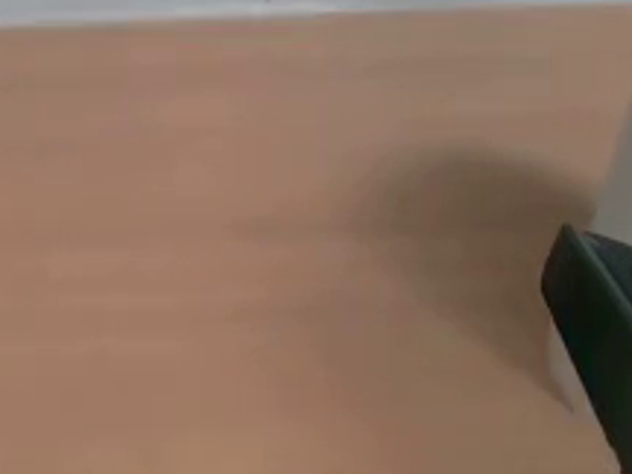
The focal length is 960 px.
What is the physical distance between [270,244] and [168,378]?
0.14 metres

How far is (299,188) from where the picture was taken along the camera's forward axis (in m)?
0.65

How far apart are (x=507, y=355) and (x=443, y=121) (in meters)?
0.27

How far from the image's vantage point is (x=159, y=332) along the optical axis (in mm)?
508

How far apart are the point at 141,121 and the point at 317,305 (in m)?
0.24

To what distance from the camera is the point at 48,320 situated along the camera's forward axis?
0.51 meters

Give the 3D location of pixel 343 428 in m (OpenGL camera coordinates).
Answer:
(0.012, -0.093, -0.466)

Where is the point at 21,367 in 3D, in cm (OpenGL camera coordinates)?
(-15.2, -6.7, -47.2)

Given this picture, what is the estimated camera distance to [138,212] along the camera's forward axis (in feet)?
1.98

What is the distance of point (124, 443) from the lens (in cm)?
43.9

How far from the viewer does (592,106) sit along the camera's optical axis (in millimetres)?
792

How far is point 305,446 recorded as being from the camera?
1.488ft

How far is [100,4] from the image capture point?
853 millimetres

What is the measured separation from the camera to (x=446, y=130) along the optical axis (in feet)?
2.42

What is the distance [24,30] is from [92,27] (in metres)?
0.06

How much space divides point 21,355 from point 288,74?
0.39 m

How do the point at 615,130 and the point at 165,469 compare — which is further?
the point at 615,130

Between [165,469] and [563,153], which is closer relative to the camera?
[165,469]

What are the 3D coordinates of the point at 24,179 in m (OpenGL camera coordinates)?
(-0.197, 0.040, -0.624)

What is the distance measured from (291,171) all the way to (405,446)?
25.7 cm
